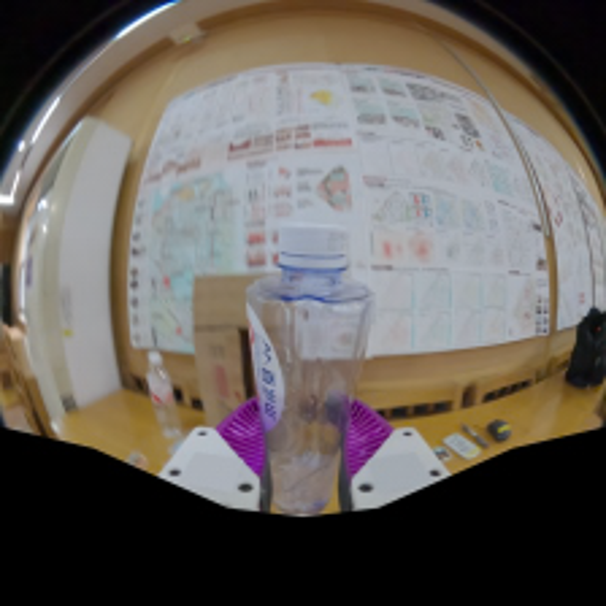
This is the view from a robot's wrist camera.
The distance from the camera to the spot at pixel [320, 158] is 620 mm.
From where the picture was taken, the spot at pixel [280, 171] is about 637 mm away.
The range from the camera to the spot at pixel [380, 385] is 631 mm.
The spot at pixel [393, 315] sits 610 mm from the camera.
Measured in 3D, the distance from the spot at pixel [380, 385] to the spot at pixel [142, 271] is 885 mm.
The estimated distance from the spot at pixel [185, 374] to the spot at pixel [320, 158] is 827 mm.
